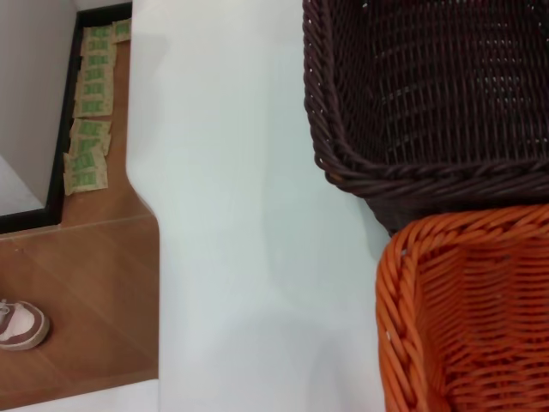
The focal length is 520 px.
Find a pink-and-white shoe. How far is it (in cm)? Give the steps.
Pixel: (20, 325)
Opposite edges: (24, 301), (24, 349)
Apparent span = 349 - 301 = 48 px
Actual span ≈ 10.7 cm
Depth = focal length × actual span / apparent span = 520 × 10.7 / 48 = 115.9 cm
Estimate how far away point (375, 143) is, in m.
0.345
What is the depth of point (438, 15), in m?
0.418
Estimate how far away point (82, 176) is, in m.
1.390
